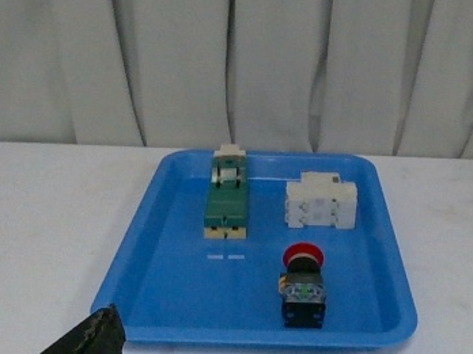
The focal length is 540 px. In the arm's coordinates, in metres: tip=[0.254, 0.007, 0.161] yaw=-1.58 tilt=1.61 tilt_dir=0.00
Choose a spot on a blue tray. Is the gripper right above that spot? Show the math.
Blue tray: at (184, 286)
Going straight down, the gripper lands: below the image
Gap right in the image ≈ -0.095 m
Gap up in the image ≈ 0.331 m
Image right, in the arm's axes = (cos(yaw), sin(yaw)) = (cos(-1.58), sin(-1.58)) = (-0.009, -1.000)
Image up, in the arm's axes = (-sin(yaw), cos(yaw)) = (1.000, -0.009)
Move = gap right · image right + gap up · image up = -0.095 · (-0.009, -1.000) + 0.331 · (1.000, -0.009) = (0.332, 0.092) m
New position = tip + move = (0.254, 0.007) + (0.332, 0.092) = (0.586, 0.099) m
Length of the move = √(0.332² + 0.092²) = 0.345 m
Lined up (within 0.02 m)? 0.345 ≥ 0.02, so no
